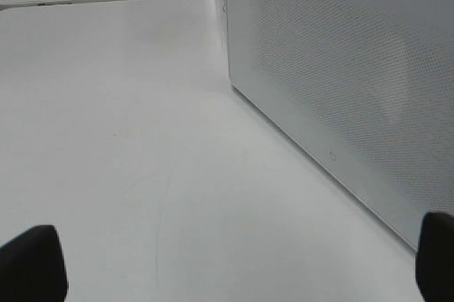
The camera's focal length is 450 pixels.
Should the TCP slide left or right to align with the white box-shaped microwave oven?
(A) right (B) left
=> (A)
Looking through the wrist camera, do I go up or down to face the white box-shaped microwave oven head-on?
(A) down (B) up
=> (B)
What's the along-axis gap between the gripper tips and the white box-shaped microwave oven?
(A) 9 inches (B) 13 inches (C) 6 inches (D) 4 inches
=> (A)
